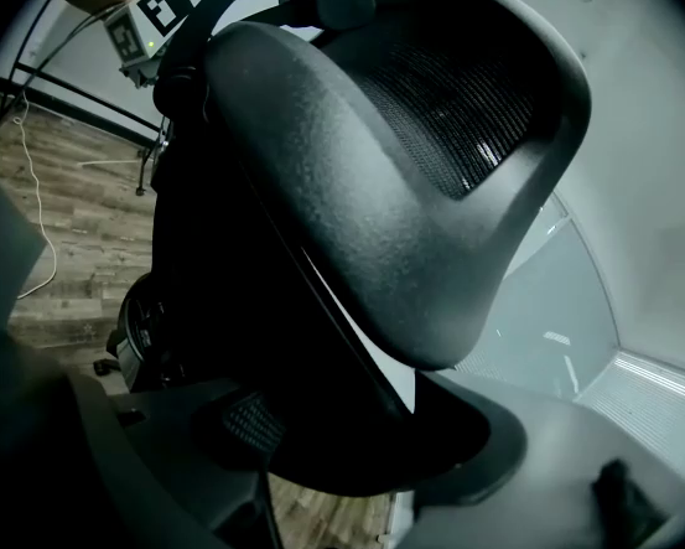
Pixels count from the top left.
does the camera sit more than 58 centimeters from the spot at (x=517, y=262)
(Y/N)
Y

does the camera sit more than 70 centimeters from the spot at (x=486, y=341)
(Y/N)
Y

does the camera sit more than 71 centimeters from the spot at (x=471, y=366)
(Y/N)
Y

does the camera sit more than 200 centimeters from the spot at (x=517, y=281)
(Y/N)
N

